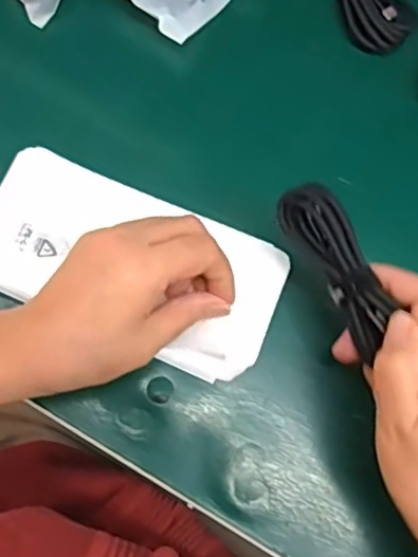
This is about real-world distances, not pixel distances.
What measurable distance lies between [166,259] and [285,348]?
11.7cm

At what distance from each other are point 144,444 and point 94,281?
0.393ft

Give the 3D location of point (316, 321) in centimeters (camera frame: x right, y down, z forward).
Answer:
(6.6, 2.7, 39.8)

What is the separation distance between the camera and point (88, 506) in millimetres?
368

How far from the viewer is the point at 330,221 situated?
32.9 centimetres

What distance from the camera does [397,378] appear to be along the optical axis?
0.297m

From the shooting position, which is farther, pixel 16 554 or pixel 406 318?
pixel 406 318

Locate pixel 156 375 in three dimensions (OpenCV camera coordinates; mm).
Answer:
(-32, 58, 383)

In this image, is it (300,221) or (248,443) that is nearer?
(300,221)

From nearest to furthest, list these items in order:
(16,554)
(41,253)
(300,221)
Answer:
(16,554) → (300,221) → (41,253)

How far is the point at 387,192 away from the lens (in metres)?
0.493

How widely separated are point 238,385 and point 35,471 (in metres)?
0.141

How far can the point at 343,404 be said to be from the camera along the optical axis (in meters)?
0.391

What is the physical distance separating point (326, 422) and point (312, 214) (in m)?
0.132

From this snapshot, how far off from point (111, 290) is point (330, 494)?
0.606ft

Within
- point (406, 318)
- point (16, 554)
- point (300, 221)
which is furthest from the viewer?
point (300, 221)

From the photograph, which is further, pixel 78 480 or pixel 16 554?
pixel 78 480

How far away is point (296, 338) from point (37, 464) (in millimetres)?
185

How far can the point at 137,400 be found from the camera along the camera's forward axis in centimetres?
38.1

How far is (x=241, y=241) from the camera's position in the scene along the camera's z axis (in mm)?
384

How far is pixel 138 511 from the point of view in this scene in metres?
0.373

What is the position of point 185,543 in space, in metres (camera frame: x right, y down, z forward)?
(-0.014, 0.153, 0.369)

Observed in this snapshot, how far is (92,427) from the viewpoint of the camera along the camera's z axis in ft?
1.230
